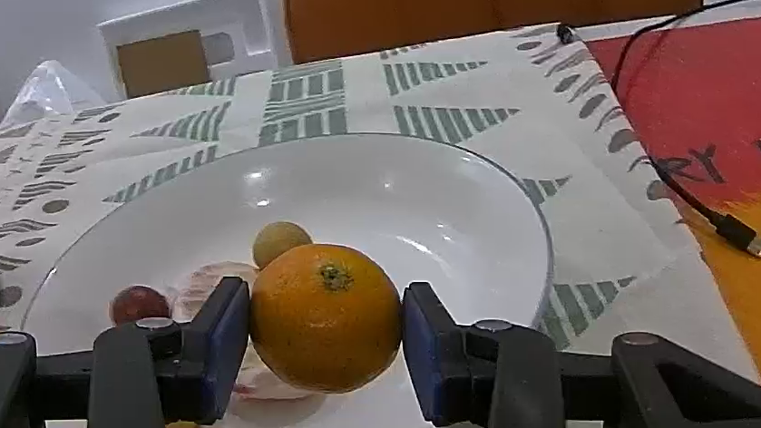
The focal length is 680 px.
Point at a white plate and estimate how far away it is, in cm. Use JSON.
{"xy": [438, 214], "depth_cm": 28.2}
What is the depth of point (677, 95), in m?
0.382
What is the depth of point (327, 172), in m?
0.321
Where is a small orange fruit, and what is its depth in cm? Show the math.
Pixel: (322, 304)
Endpoints: (325, 245), (325, 392)
Size in pixels = 392 - 245 = 147 px
Actual size ≈ 2.8 cm
Depth = focal length * actual size / size in pixels = 680 * 2.8 / 147 = 13.0 cm
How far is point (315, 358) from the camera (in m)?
0.117
